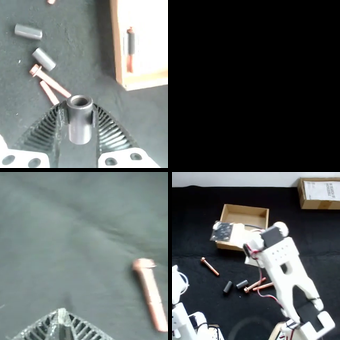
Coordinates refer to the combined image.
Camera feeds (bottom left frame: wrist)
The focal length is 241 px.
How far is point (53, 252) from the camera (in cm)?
22.8
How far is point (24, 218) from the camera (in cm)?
22.9
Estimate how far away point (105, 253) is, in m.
0.24
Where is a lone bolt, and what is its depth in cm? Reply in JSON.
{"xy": [151, 294], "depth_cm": 23.9}
